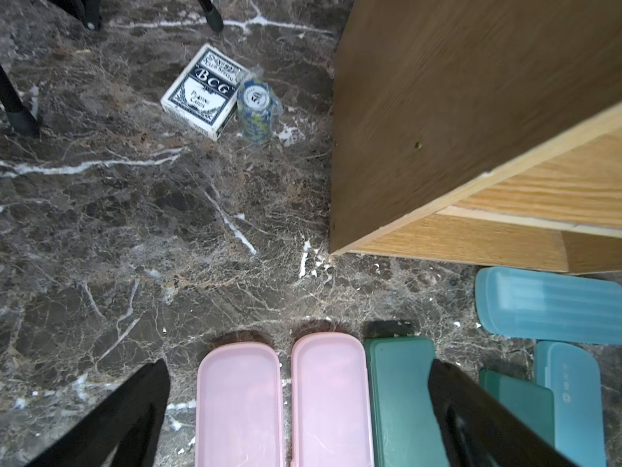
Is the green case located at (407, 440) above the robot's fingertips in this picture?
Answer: no
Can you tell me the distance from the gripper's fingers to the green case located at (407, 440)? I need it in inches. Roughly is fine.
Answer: roughly 9 inches
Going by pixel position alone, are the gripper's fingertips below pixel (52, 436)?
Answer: no
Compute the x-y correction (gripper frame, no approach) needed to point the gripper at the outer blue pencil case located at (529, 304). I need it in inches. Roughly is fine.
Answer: right by 10 inches and down by 5 inches
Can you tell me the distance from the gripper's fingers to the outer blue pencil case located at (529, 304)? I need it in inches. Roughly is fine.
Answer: roughly 13 inches
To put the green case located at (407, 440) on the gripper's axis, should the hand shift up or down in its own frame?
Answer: down
